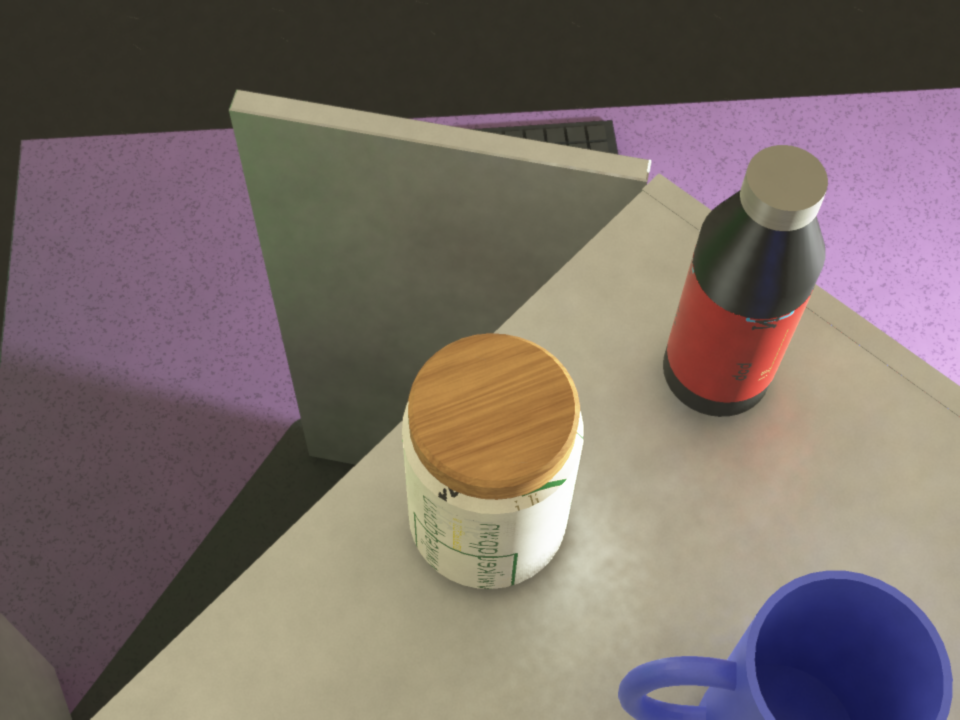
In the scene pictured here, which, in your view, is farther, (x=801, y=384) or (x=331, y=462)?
(x=331, y=462)

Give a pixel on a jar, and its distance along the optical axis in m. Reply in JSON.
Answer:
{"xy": [491, 459], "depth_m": 0.477}

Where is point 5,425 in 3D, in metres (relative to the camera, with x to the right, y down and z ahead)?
(-0.388, 0.054, 1.087)

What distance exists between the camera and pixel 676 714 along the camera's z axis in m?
0.515

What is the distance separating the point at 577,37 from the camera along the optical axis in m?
2.210

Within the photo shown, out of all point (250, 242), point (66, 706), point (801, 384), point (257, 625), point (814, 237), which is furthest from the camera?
point (250, 242)

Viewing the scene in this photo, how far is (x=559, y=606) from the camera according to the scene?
56.6 cm

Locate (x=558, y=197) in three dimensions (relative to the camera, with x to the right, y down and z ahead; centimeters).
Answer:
(4.1, -8.6, 70.1)

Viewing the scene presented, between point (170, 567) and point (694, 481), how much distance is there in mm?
561

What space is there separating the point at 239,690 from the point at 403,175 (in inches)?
11.50

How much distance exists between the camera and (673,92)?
84.98 inches

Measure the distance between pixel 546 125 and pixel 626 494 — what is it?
27.21 inches

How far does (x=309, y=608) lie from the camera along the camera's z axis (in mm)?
564

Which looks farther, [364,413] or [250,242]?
[250,242]

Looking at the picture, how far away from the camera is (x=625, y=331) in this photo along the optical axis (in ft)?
2.071

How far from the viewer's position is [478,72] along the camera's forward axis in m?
2.171

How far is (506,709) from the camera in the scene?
545 mm

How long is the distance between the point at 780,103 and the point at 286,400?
1.795 ft
